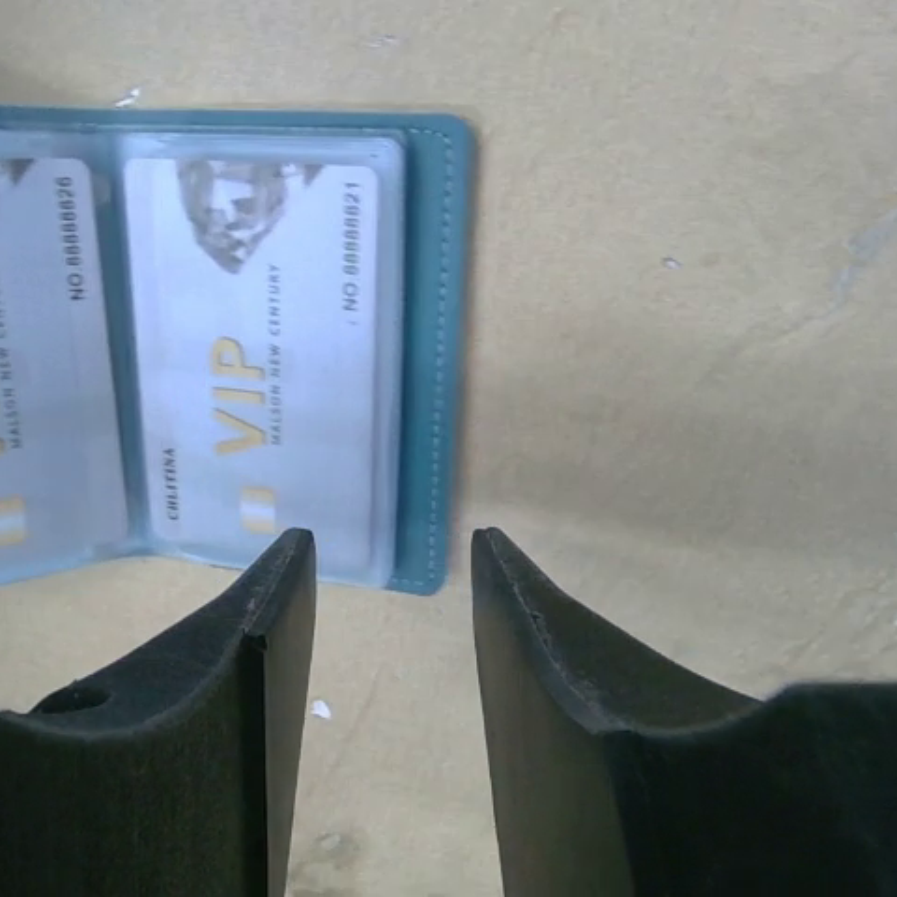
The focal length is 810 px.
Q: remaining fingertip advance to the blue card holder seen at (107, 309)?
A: Around 5.3 cm
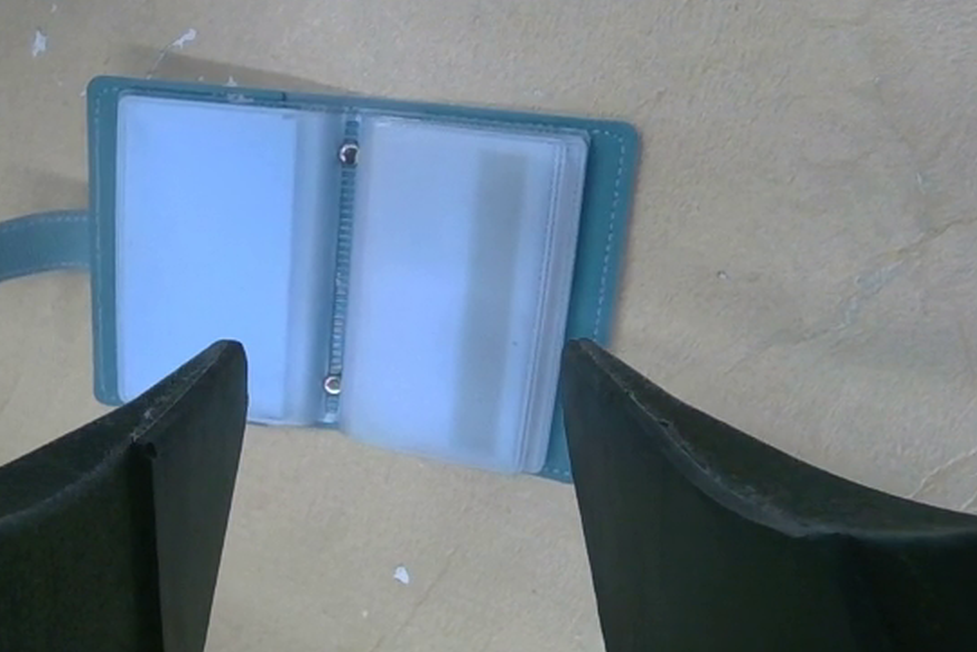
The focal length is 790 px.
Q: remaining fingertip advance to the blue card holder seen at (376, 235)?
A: Around 6.6 cm
